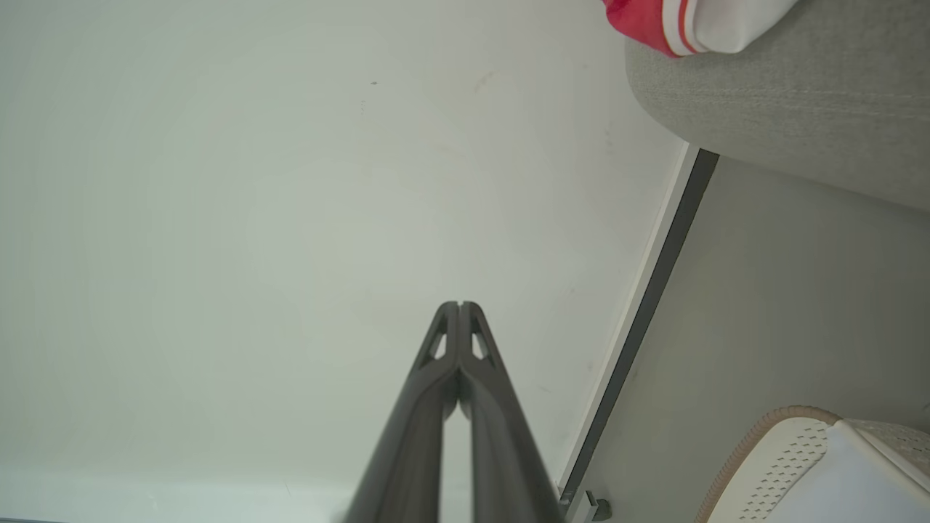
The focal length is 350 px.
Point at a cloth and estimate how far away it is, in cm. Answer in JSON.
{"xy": [686, 27], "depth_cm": 17.9}
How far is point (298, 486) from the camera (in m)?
0.974
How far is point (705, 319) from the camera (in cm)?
62.5
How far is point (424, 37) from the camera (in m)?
0.496
